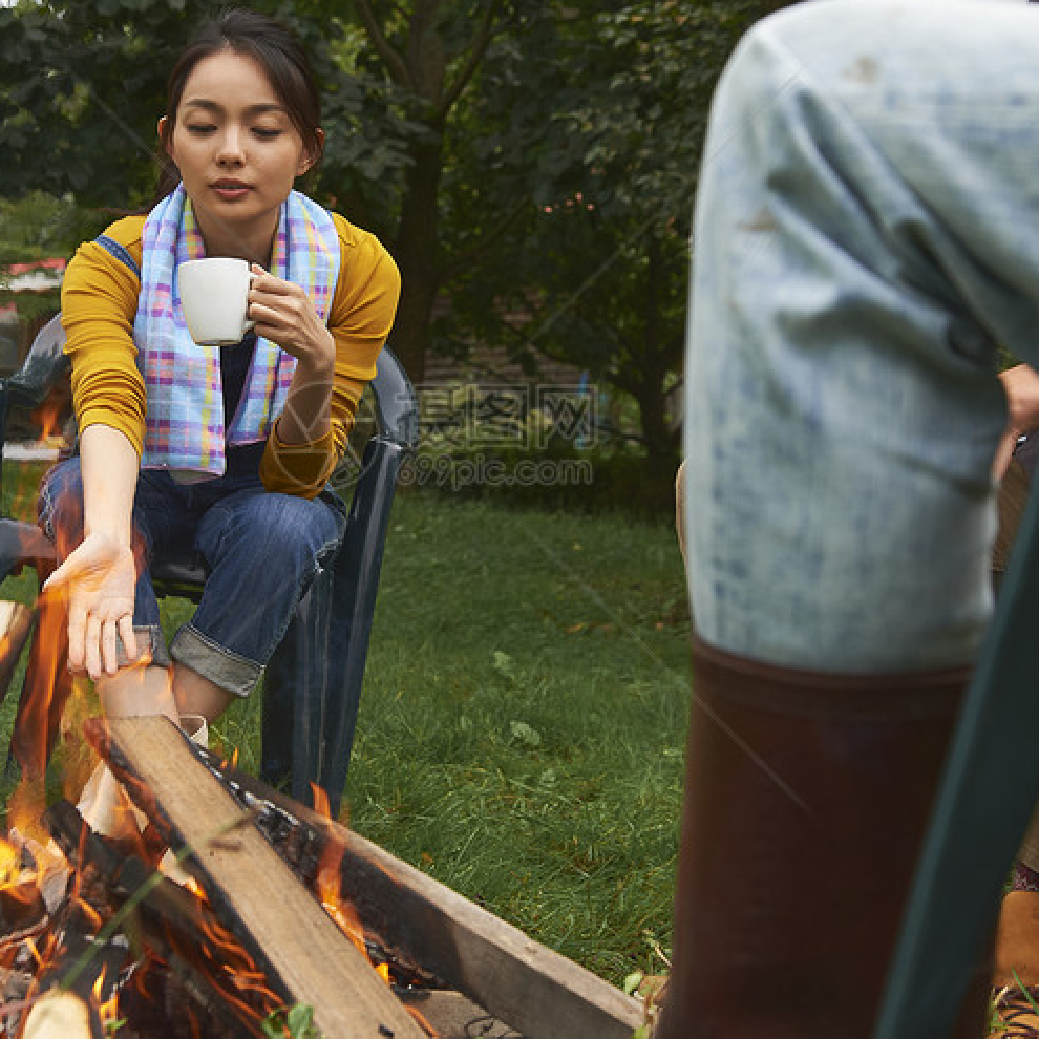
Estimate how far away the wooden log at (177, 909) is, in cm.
146.7
